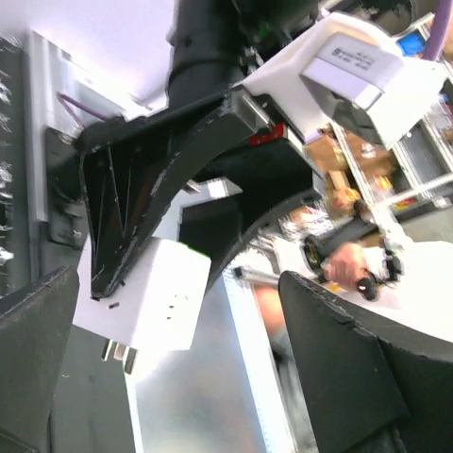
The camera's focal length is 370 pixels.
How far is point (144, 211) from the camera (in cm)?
18.4
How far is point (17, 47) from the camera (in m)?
0.613
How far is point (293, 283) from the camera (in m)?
0.133
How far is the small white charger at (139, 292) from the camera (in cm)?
18.8
